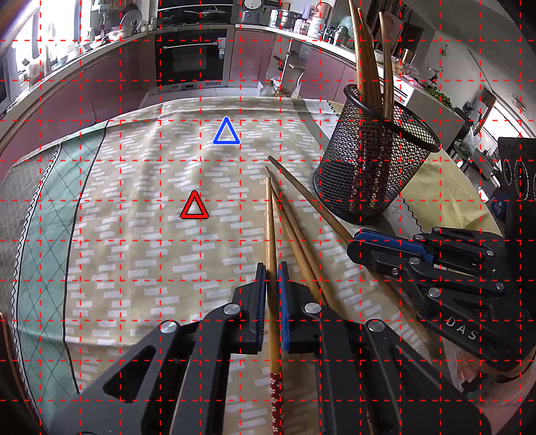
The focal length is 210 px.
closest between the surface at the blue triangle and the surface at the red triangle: The surface at the red triangle.
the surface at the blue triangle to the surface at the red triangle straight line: 4.6 inches.
